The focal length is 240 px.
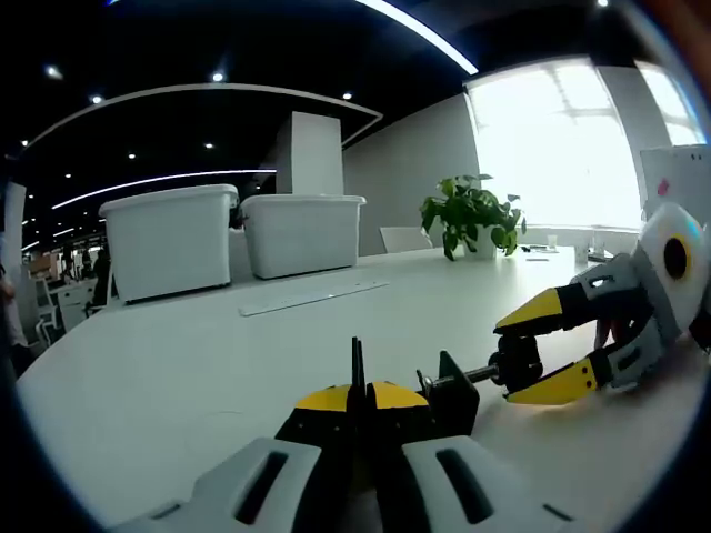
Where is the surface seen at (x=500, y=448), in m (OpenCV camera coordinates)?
(0.069, 0.089, 0.076)

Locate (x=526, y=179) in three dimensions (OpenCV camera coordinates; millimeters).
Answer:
(1637, -917, 1794)

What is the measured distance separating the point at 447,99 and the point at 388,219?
2.013 metres

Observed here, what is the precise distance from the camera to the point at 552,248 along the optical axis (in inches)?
39.62

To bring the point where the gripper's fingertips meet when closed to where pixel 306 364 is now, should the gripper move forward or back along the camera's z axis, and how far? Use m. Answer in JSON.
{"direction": "forward", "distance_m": 0.062}

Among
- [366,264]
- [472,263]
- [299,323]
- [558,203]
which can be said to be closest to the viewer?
[299,323]

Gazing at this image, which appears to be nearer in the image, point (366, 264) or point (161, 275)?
point (161, 275)

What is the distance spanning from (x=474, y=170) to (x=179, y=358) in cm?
277.5

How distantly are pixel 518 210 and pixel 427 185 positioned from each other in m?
2.341

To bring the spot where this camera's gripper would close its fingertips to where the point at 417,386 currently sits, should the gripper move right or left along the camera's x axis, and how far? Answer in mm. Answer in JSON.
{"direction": "right", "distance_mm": 40}

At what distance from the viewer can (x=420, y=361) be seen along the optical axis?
0.590 feet

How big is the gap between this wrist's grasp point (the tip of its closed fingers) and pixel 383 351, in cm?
8.7

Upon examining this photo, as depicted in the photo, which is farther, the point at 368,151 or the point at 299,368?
the point at 368,151

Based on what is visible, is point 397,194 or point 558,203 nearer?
point 558,203

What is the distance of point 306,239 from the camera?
695 mm

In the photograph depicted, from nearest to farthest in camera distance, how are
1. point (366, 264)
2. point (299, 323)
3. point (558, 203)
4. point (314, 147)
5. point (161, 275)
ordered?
point (299, 323), point (161, 275), point (366, 264), point (558, 203), point (314, 147)

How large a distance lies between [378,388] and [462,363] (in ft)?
0.350

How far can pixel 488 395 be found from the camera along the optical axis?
12.1cm

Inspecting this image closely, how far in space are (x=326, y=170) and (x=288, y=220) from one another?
101.00 inches

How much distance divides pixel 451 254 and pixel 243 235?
0.709 m

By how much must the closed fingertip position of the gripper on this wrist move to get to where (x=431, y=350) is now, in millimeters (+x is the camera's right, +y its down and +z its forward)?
(65, 22, 73)

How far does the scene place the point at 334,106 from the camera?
2778mm

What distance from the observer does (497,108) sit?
1.824 meters

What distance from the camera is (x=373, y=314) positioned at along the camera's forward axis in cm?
30.9

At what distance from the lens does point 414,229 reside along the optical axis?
163.1 centimetres

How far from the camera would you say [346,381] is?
6.33 inches

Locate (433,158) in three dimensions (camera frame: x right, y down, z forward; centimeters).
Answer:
(91.0, -144.1, 265.5)
